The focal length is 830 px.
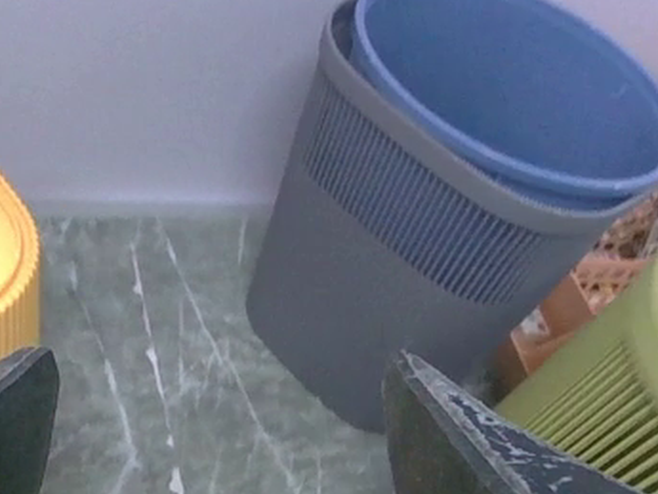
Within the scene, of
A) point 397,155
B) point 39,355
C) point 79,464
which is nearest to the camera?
point 39,355

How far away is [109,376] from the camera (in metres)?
0.668

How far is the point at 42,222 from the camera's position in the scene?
756 millimetres

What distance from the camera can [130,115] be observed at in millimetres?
741

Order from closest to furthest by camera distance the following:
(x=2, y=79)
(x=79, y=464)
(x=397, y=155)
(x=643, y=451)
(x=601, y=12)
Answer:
(x=643, y=451) < (x=397, y=155) < (x=79, y=464) < (x=2, y=79) < (x=601, y=12)

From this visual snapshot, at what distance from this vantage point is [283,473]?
0.663m

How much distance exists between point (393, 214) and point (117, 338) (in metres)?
0.280

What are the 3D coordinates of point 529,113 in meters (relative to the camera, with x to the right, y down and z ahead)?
(0.165, -0.111, 0.711)

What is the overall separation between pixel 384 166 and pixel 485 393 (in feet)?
1.089

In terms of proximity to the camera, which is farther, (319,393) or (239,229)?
(239,229)

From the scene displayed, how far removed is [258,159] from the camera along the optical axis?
0.830 meters

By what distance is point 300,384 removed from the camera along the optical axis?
728 mm

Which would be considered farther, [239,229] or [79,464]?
[239,229]

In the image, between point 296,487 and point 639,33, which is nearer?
point 296,487

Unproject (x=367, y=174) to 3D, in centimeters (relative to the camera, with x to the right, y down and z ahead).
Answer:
(2.4, -4.9, 56.4)

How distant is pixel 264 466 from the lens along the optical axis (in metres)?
0.661

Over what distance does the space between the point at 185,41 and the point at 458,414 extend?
25.11 inches

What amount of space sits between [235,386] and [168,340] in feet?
0.234

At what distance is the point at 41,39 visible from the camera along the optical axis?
656 millimetres

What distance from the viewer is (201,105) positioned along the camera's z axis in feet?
2.488

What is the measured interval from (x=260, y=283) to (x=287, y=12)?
236 mm

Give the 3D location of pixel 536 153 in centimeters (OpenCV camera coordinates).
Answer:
(17.3, -7.8, 71.5)

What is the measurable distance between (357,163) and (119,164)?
30.8 centimetres
